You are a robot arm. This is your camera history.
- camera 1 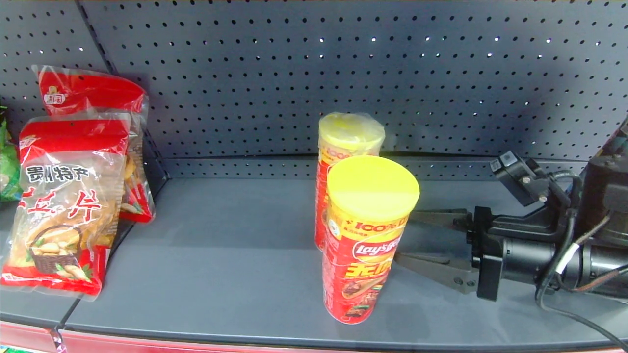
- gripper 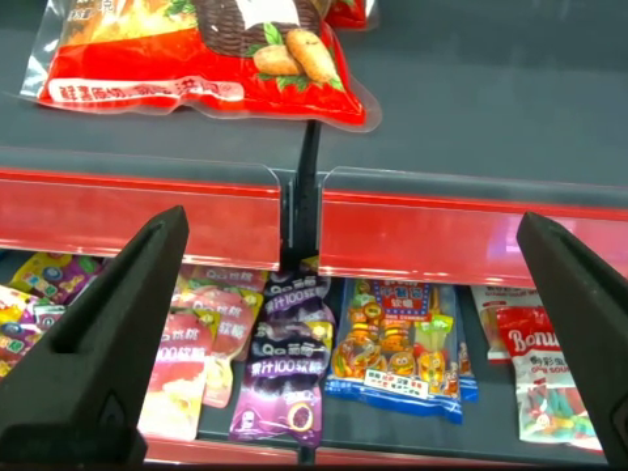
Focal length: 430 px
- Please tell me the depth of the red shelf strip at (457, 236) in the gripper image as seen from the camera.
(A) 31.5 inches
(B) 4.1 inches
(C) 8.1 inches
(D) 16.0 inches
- C
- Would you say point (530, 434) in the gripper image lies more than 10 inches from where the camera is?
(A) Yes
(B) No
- A
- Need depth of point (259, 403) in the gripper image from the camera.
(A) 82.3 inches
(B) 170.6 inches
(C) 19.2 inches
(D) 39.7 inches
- C
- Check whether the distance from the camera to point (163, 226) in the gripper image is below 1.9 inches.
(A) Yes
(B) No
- B
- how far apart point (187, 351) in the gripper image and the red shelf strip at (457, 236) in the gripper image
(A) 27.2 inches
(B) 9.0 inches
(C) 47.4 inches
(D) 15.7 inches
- D
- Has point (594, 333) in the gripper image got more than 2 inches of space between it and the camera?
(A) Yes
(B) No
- A
